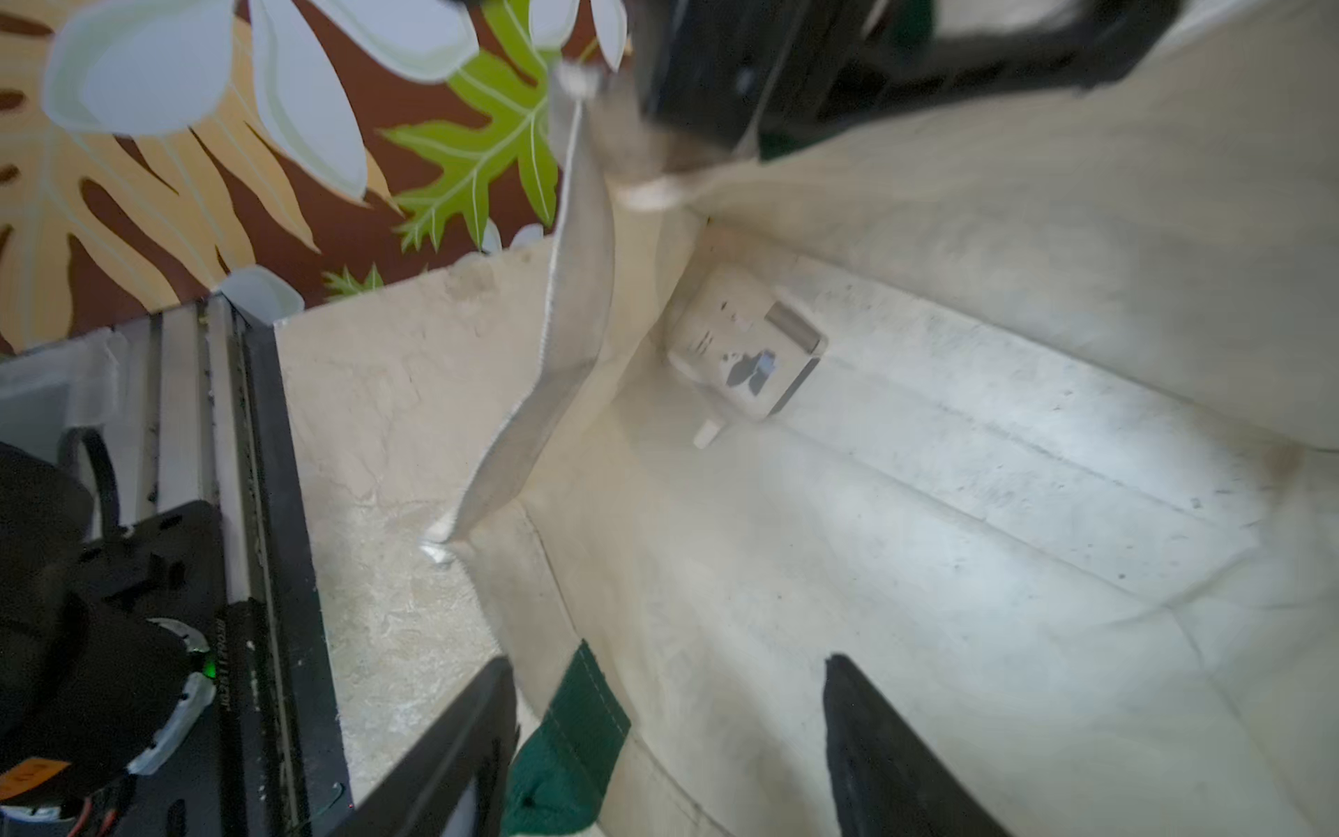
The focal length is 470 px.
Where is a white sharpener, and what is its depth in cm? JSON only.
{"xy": [743, 348], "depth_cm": 27.9}
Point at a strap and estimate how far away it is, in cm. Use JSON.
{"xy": [574, 725], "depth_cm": 15.6}
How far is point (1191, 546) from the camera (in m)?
0.251
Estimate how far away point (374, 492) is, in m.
0.286
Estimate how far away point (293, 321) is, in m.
0.372
